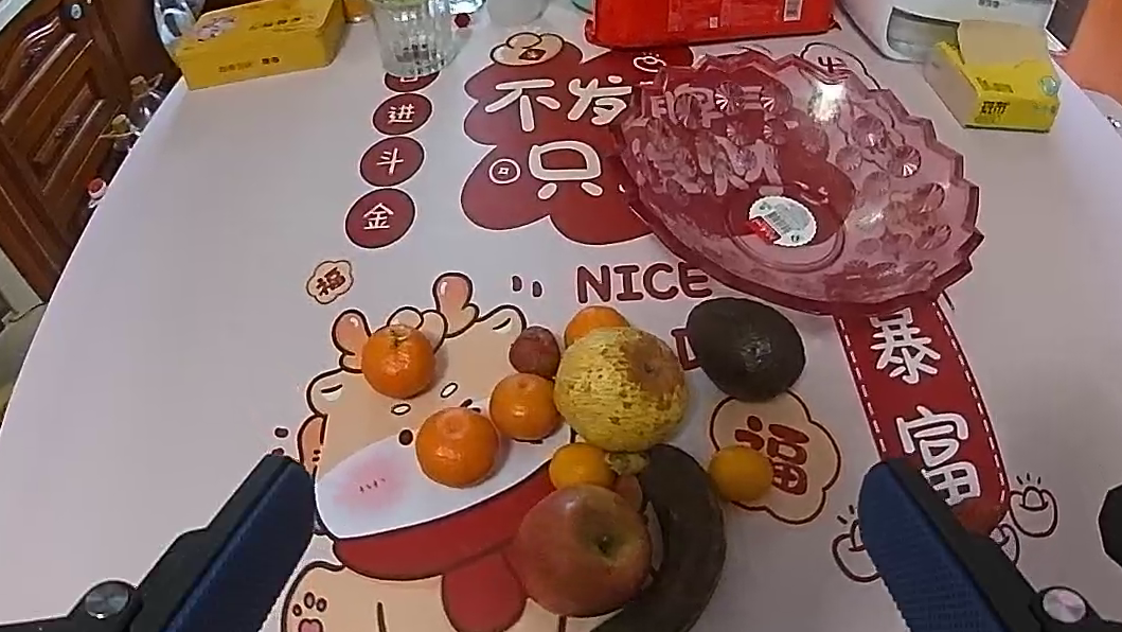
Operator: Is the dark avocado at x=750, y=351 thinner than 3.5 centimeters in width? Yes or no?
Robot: No.
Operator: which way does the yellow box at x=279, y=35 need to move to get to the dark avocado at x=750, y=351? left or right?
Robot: Right.
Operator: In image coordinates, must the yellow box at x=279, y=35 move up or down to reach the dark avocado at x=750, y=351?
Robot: Down.
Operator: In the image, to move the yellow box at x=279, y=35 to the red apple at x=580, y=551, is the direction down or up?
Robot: Down.
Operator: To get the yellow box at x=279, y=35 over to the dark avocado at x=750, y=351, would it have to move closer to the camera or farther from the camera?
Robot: Closer.
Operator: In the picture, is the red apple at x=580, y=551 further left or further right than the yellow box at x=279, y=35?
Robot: Right.
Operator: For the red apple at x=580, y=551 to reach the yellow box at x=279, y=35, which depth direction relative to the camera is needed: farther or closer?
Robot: Farther.
